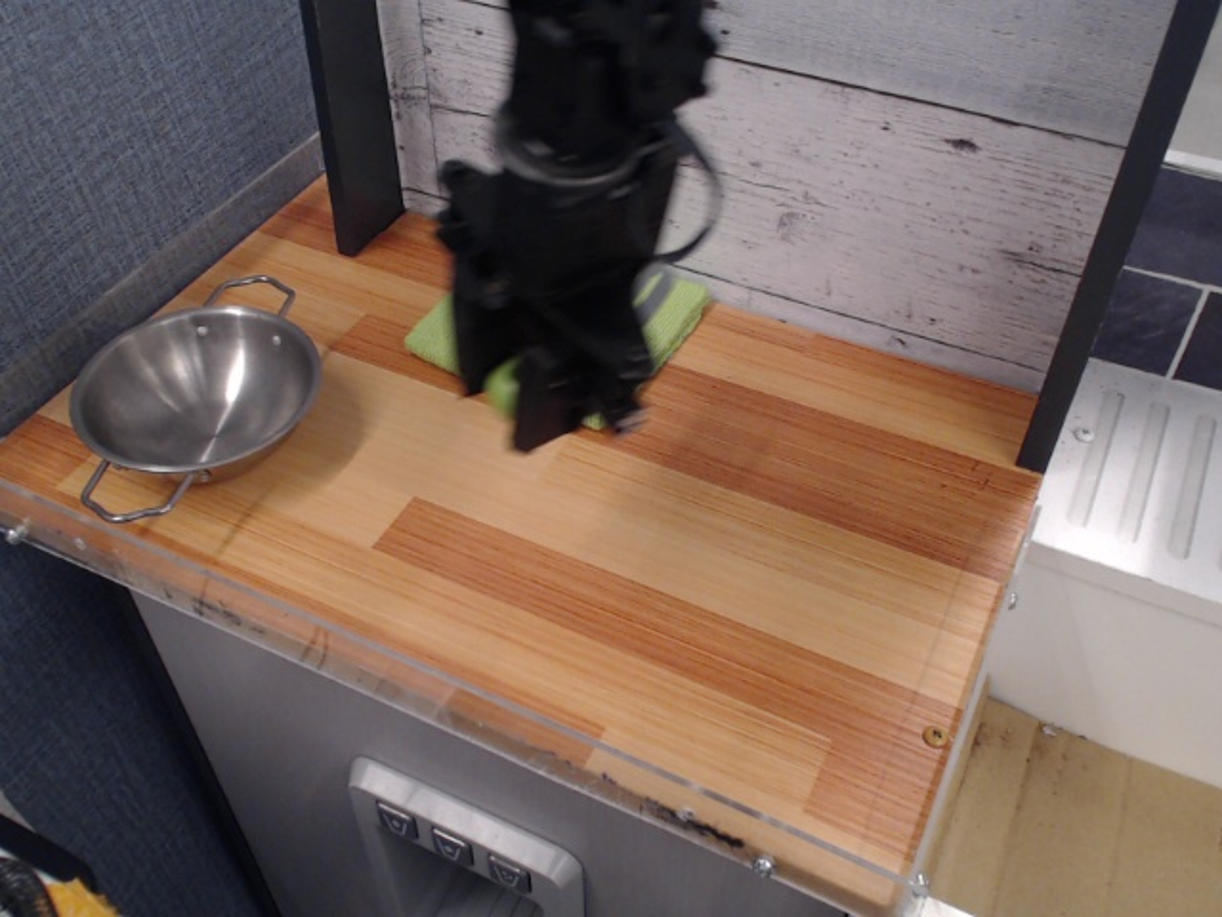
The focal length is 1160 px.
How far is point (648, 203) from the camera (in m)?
0.339
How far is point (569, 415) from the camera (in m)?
0.386
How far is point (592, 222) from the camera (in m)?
0.328
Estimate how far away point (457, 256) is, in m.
0.364
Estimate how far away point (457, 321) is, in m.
0.379
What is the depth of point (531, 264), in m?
0.335
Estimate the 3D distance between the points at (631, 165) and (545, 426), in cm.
9.0
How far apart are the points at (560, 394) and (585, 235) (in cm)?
5.1
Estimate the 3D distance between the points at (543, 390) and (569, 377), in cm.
0.9
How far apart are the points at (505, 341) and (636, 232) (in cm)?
6.9
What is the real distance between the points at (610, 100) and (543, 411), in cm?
10.1
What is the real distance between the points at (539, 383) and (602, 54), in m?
0.105
